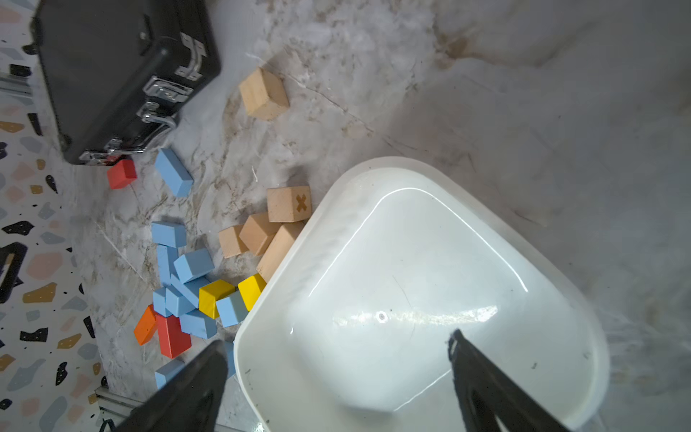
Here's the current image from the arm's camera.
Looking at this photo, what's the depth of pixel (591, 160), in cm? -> It's roughly 14.2 cm from the lens.
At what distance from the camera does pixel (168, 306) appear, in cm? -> I'd estimate 33.6 cm.
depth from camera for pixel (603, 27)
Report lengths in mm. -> Roughly 136 mm from the viewpoint.
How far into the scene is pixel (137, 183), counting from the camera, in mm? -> Looks like 392 mm.
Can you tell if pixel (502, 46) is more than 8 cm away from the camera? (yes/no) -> Yes.
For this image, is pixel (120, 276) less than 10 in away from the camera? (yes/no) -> No.
